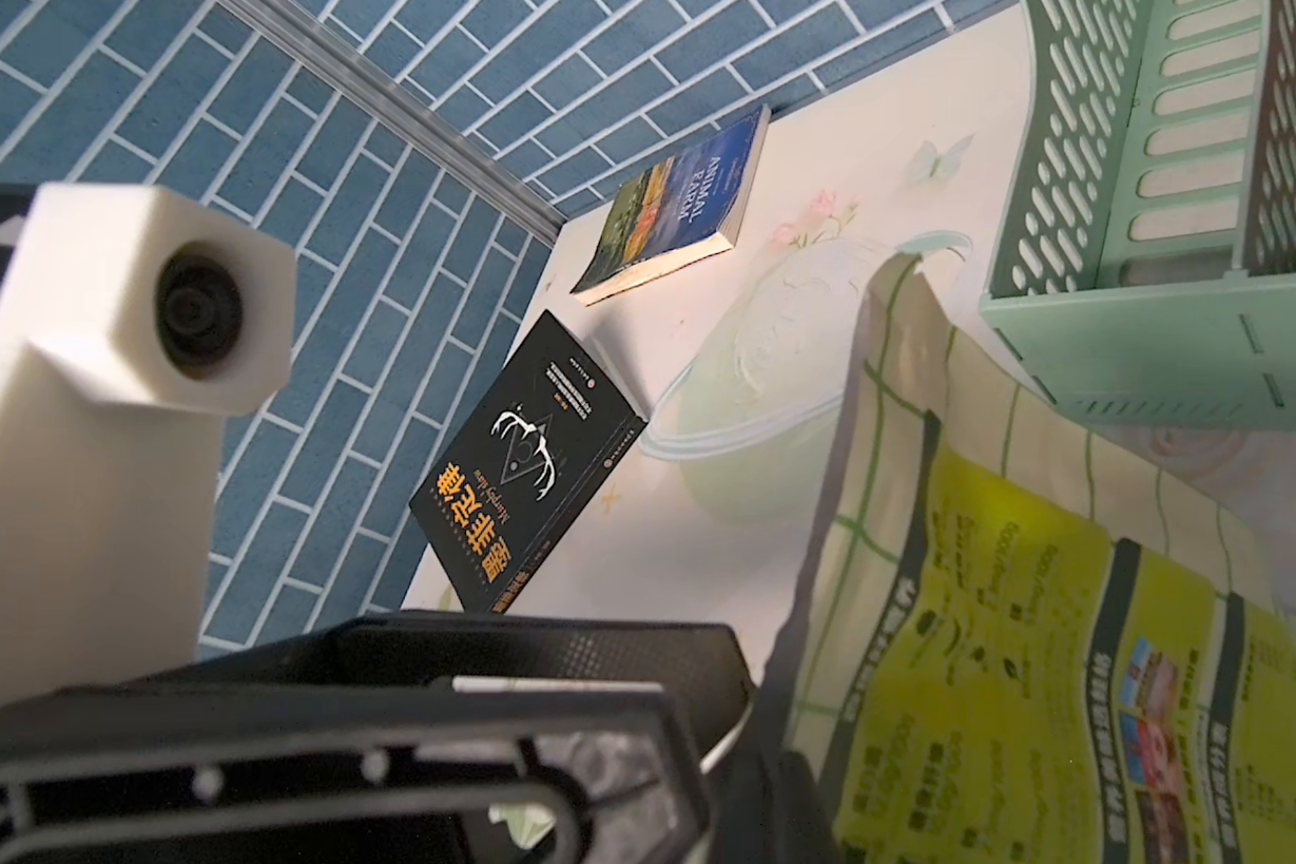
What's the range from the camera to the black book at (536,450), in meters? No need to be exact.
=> 0.59
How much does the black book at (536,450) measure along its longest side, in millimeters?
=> 210
